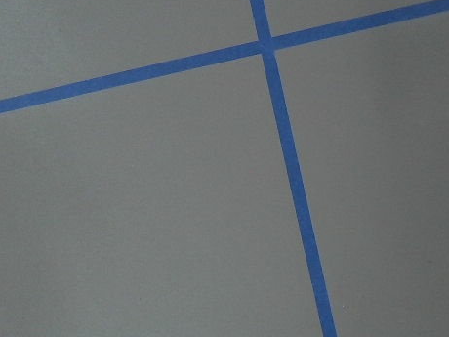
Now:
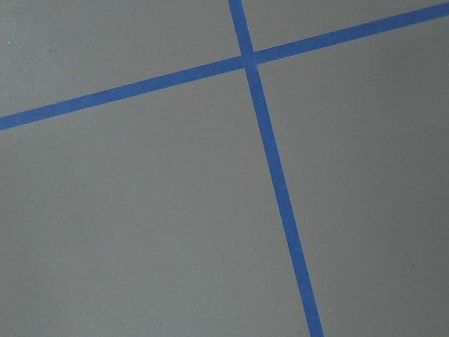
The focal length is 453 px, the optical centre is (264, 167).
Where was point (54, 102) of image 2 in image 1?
[63, 84]
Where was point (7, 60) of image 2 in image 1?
[15, 39]
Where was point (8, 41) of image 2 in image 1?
[16, 19]
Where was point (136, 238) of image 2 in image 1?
[145, 227]
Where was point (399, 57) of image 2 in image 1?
[423, 46]
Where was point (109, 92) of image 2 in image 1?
[121, 75]
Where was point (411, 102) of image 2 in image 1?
[434, 93]
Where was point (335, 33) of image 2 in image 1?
[357, 20]
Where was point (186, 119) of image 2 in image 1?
[200, 105]
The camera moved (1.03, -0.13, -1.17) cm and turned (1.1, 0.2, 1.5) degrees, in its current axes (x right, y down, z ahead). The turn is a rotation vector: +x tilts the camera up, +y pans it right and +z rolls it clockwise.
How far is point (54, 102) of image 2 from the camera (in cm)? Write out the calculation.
In image 1: (63, 84)
Lens distortion: small
Without the rotation = (63, 84) rotated by (-1.1, -0.2, -1.5) degrees = (60, 98)
Parallax in x = 60 − 54 = 6 px, too small to triangulate
Depth ≈ 36.1 cm
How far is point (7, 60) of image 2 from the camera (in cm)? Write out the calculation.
In image 1: (15, 39)
Lens distortion: small
Without the rotation = (15, 39) rotated by (-1.1, -0.2, -1.5) degrees = (11, 55)
Parallax in y = 55 − 60 = -5 px, too small to triangulate
Depth ≈ 36.2 cm
